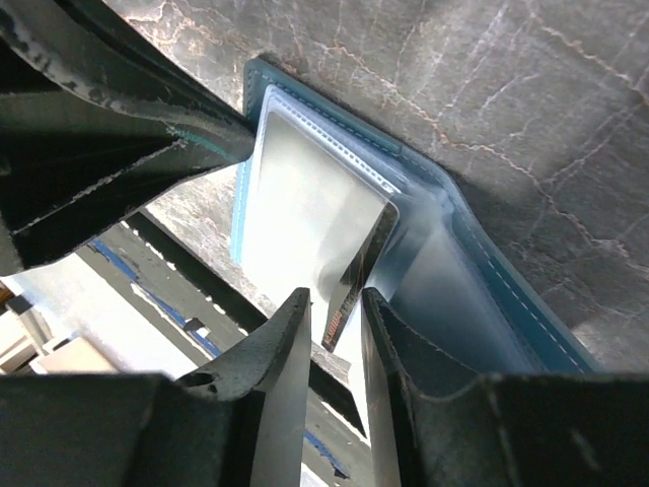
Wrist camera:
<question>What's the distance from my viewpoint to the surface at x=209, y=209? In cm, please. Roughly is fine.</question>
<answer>21 cm.</answer>
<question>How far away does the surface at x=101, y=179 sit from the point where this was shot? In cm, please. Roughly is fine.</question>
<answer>11 cm.</answer>
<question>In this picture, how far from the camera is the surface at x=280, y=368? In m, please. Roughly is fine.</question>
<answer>0.08 m.</answer>
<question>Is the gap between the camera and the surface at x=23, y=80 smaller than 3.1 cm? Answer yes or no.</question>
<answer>No.</answer>
